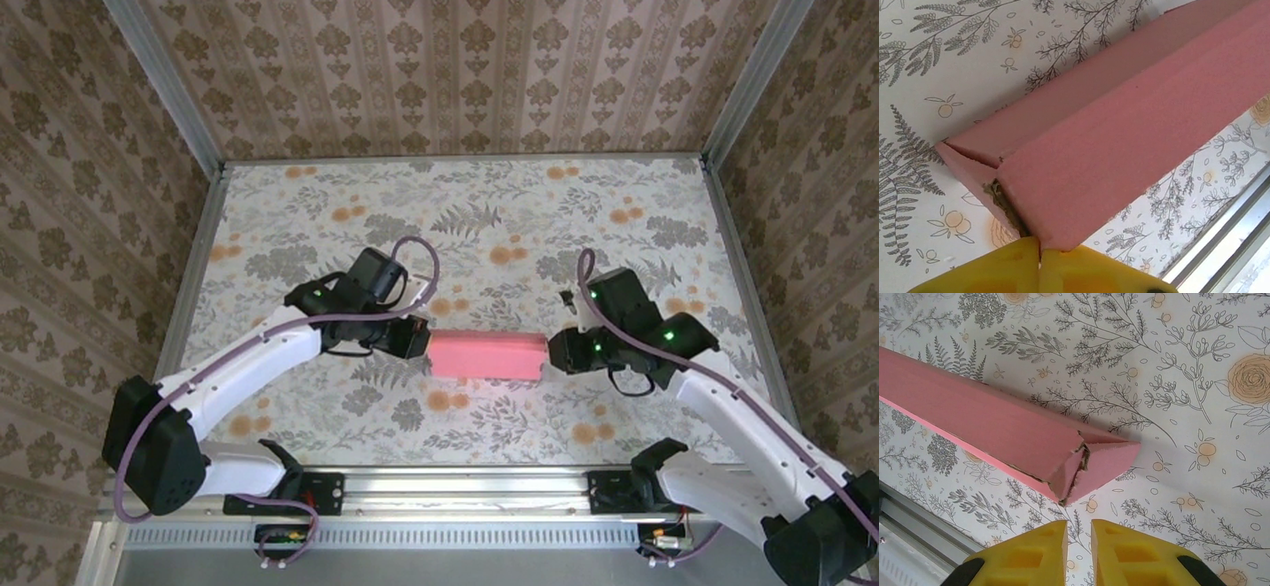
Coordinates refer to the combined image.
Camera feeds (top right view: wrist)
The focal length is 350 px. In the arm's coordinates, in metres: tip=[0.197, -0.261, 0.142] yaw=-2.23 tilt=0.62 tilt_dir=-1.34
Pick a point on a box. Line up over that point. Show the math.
Box: at (1145, 127)
Where the gripper would land: (953, 187)
Offset right in the picture ≈ 0.029 m
Offset up in the picture ≈ 0.034 m
Picture right, in the arm's axes = (cos(yaw), sin(yaw)) = (cos(-2.23), sin(-2.23)) = (-0.612, -0.790)
Picture up, in the arm's axes = (-sin(yaw), cos(yaw)) = (0.790, -0.612)
Move = offset right · picture right + offset up · picture up = 0.029 · (-0.612, -0.790) + 0.034 · (0.790, -0.612) = (0.009, -0.044) m
Target = tip + move = (0.197, -0.261) + (0.009, -0.044) = (0.206, -0.305) m
Length of the move = √(0.009² + (-0.044)²) = 0.045 m
Lined up before the move (within 0.02 m)? 0.045 ≥ 0.02, so no
